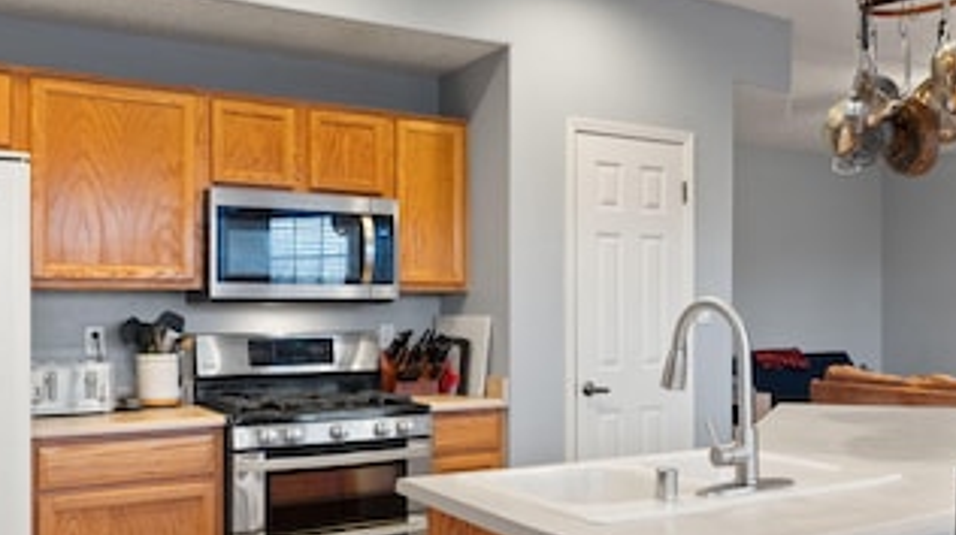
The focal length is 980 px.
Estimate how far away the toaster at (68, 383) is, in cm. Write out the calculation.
Opposite edges: (31, 386), (113, 386)
Real span: about 31.3 cm
Span in the image = 113 - 31 = 82 px
Depth = focal length * real span / span in the image = 980 * 31.3 / 82 = 374.1 cm
